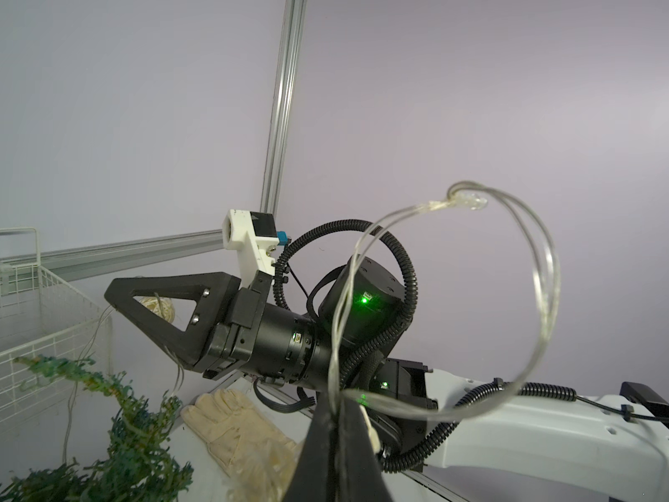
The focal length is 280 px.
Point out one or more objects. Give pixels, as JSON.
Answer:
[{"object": "string lights", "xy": [547, 278]}]

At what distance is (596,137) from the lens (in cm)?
44.9

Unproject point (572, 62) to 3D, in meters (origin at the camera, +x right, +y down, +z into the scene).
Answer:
(0.389, -0.288, 0.445)

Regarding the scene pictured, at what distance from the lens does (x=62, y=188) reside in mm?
357

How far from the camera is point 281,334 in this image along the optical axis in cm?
23.3

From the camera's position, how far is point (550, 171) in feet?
1.582

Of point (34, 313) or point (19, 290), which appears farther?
point (34, 313)

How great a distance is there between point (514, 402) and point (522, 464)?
0.136 feet

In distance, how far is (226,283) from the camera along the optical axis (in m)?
0.234

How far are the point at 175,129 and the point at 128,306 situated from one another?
35.9cm

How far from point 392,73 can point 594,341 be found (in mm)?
605

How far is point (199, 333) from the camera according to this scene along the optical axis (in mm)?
210

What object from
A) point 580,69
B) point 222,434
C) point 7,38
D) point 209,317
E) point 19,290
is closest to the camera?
point 209,317

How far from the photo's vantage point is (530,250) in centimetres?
51.6

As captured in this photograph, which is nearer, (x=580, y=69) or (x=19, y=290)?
(x=19, y=290)

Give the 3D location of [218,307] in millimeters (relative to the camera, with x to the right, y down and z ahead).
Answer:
(-90, 41, 222)

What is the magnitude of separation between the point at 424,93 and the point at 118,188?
545 mm

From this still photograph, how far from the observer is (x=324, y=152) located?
0.651m
